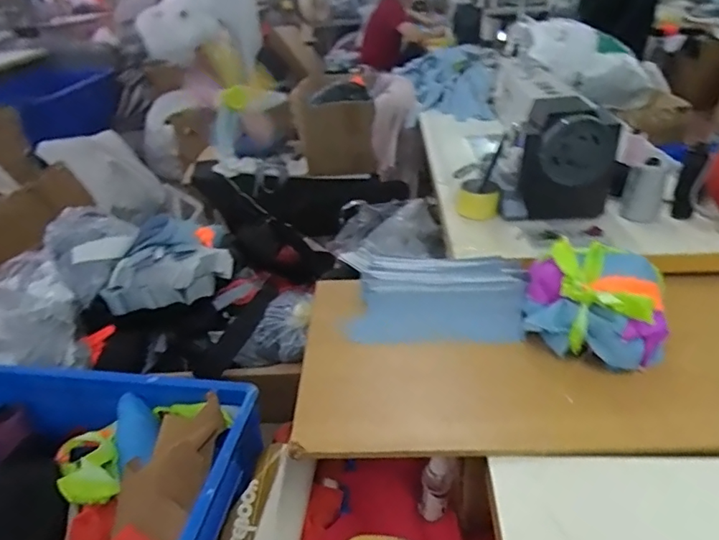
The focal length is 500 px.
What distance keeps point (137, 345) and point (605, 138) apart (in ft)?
2.995

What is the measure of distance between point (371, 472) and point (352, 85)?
1425 mm

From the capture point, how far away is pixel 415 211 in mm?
1149

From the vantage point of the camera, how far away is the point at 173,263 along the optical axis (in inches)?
36.60

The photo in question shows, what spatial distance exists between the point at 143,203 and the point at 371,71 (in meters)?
1.345

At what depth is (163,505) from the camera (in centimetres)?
61.0

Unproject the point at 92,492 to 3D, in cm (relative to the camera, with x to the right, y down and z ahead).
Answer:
(-33.6, 28.0, 62.8)

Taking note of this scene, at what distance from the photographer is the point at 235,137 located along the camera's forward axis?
1990 mm

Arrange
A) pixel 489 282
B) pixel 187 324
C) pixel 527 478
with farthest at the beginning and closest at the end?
pixel 187 324 > pixel 489 282 > pixel 527 478

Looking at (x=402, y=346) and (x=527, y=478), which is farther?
(x=402, y=346)

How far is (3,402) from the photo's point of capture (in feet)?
2.530

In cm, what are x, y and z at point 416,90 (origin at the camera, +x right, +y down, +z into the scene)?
(20.2, -63.3, 176.2)

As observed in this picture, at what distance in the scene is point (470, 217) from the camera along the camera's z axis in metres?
0.988

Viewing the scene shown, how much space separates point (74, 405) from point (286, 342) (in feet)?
1.078

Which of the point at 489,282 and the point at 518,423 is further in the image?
the point at 489,282

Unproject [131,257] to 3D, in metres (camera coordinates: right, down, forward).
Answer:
(-0.443, -0.024, 0.968)

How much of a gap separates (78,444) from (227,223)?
1565mm

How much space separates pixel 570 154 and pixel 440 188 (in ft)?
1.081

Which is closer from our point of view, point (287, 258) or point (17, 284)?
point (17, 284)

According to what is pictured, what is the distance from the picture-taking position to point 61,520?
617mm

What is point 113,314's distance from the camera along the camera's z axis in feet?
3.068

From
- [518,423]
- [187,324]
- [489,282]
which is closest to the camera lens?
[518,423]

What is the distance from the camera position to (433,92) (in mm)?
1698
